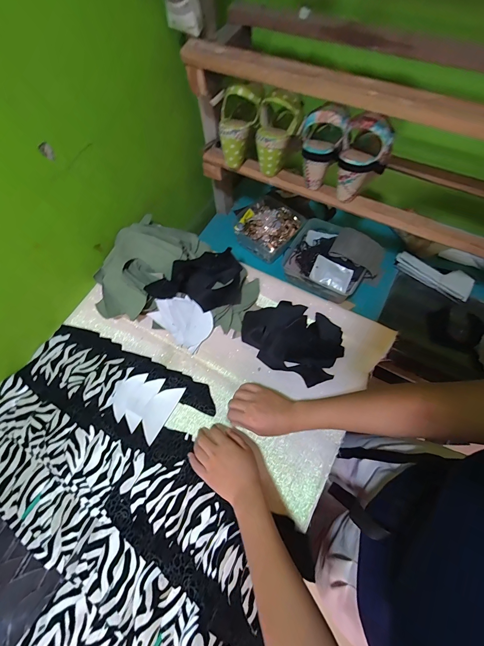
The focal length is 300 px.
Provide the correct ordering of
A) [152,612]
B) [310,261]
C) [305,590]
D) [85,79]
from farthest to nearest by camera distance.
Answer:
[310,261] → [85,79] → [152,612] → [305,590]

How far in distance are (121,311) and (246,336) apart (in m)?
0.267

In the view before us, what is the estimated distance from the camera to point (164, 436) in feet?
1.769

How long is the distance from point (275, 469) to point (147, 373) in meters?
0.295

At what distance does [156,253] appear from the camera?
63.1 centimetres

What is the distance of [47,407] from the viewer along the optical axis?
0.558 m

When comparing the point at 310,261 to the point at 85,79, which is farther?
the point at 310,261

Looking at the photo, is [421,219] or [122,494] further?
[421,219]

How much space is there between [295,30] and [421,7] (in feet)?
0.717

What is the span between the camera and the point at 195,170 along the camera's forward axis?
863mm

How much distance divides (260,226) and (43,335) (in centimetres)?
57.9

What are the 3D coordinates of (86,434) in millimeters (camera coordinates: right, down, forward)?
(-277, 200, 529)

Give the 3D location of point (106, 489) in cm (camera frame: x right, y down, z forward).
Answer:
(-22.5, 27.8, 49.4)

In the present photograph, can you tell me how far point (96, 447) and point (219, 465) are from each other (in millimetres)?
239

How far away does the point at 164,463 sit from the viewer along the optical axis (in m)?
0.513

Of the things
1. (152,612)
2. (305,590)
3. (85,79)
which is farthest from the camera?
(85,79)

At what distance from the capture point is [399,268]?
31.92 inches

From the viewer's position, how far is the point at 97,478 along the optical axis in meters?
0.500

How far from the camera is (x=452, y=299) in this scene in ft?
2.513

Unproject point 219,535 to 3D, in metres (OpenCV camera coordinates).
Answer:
(-0.035, 0.331, 0.462)

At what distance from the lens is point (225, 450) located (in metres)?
0.452

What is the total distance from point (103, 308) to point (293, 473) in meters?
0.497

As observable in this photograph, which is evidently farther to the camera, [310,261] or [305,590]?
[310,261]
